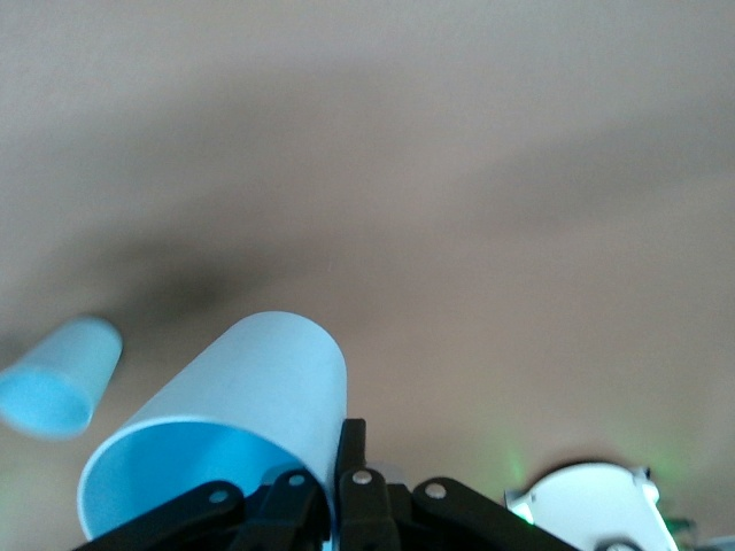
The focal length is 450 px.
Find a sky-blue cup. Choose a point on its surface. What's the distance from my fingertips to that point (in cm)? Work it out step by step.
Where the fingertips would meet: at (341, 439), depth ≈ 16.4 cm
Sky-blue cup: at (52, 389), depth ≈ 36.4 cm
Ahead = object depth - fingertip depth = 36.4 - 16.4 = 20.0 cm
Right of the fingertips ≈ -25.3 cm
Down from the fingertips ≈ 3.3 cm
Total distance = √(ahead² + right² + down²) = √(20.0² + (-25.3)² + 3.3²) = 32.4 cm
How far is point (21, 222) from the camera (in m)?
0.363
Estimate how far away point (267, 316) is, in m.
0.181
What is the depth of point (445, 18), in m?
0.296
